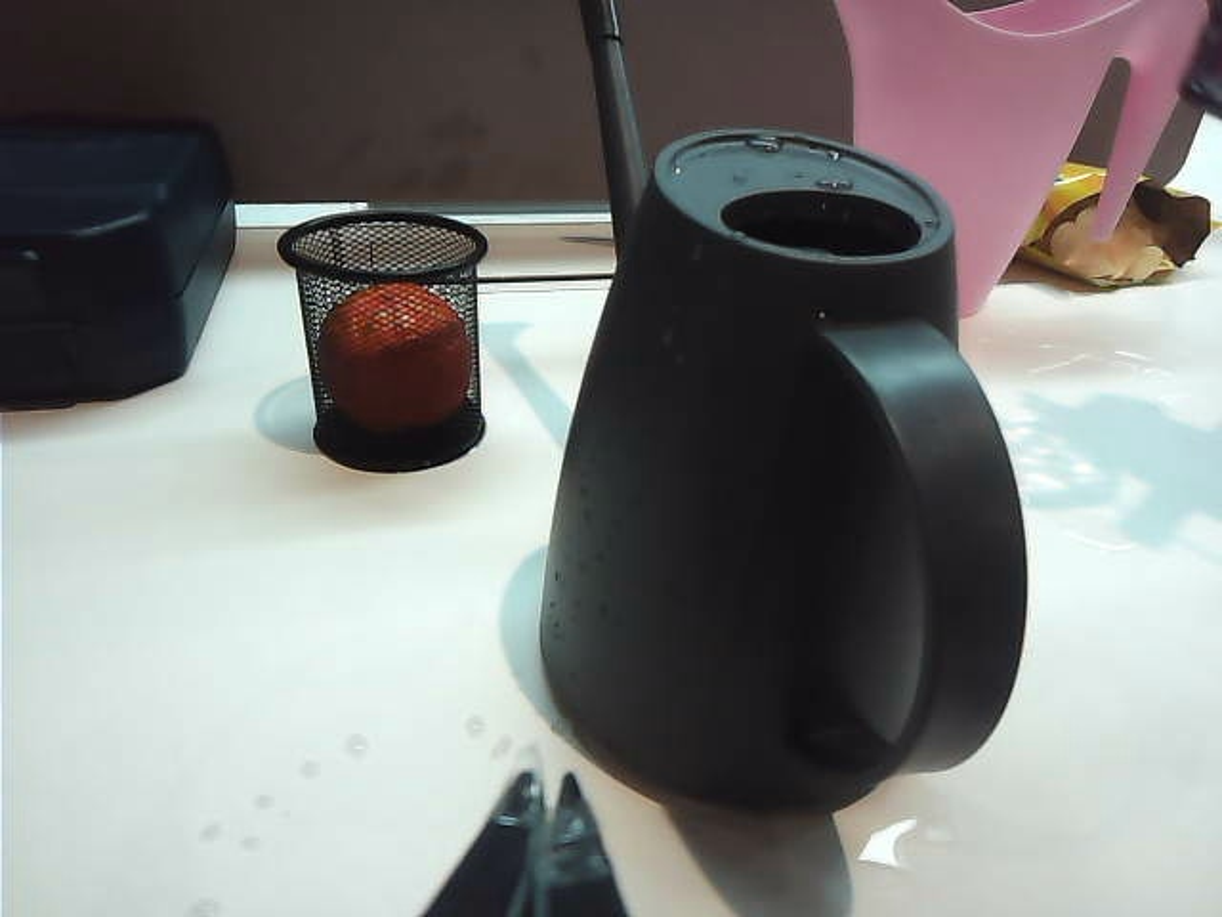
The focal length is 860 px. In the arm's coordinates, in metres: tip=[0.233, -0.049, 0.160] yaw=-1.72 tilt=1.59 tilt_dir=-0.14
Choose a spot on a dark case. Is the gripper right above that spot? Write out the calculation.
Dark case: pixel (105, 260)
Spot straight below the gripper: below the picture
Error right in the picture ≈ -0.242 m
Error up in the picture ≈ 0.340 m
Picture right, in the arm's axes = (cos(yaw), sin(yaw)) = (cos(-1.72), sin(-1.72)) = (-0.149, -0.989)
Picture up, in the arm's axes = (-sin(yaw), cos(yaw)) = (0.989, -0.149)
Move = error right * picture right + error up * picture up = -0.242 * (-0.149, -0.989) + 0.340 * (0.989, -0.149) = (0.372, 0.189) m
Goal = tip + move = (0.233, -0.049) + (0.372, 0.189) = (0.605, 0.140) m
Distance to move = sqrt(0.372^2 + 0.189^2) = 0.417 m
Lined up (within 0.02 m)? 0.417 >= 0.02, so no
